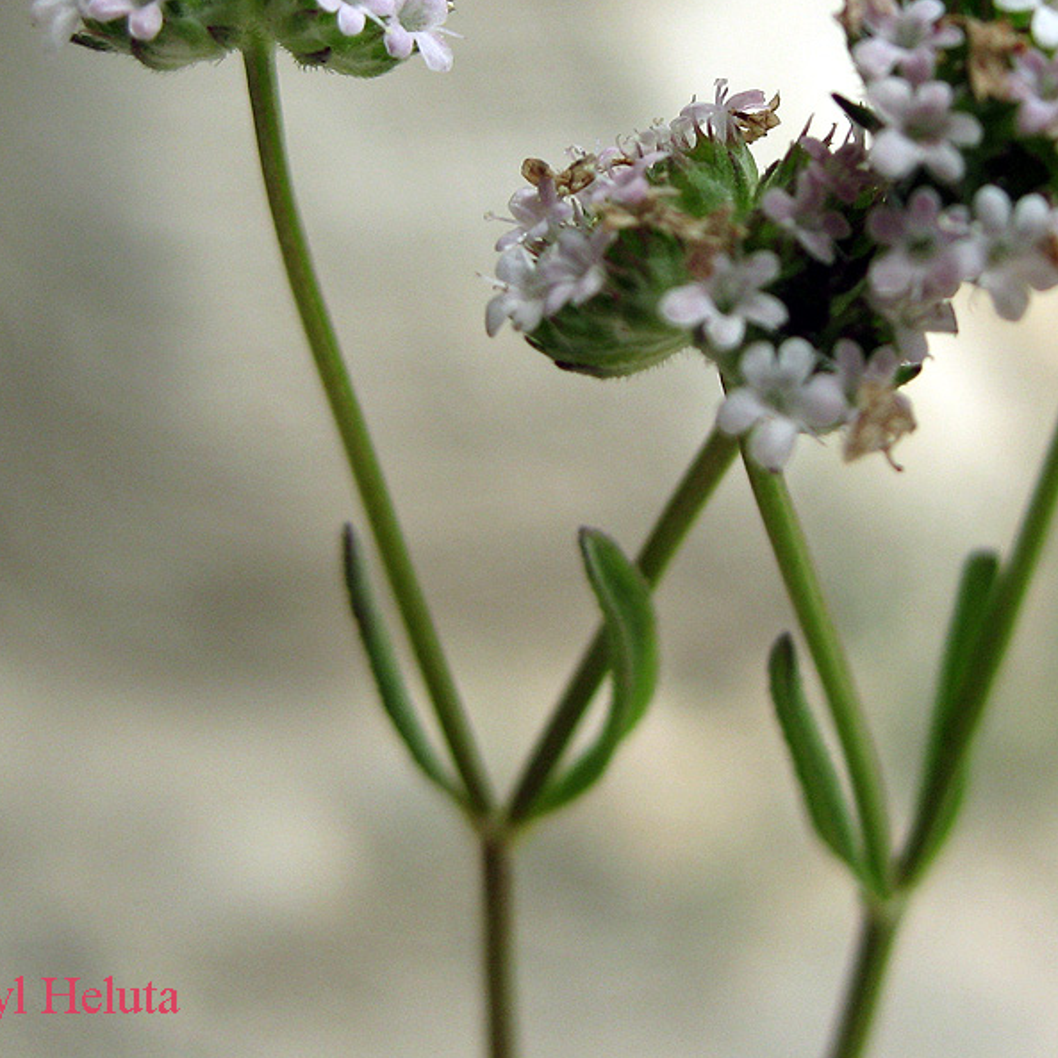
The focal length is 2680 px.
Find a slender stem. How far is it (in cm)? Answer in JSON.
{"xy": [359, 430], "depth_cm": 8.4}
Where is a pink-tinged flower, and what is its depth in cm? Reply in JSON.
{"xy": [780, 400], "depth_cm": 7.2}
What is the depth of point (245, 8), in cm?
8.1
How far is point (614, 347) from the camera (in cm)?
7.8
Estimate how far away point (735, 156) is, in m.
0.079
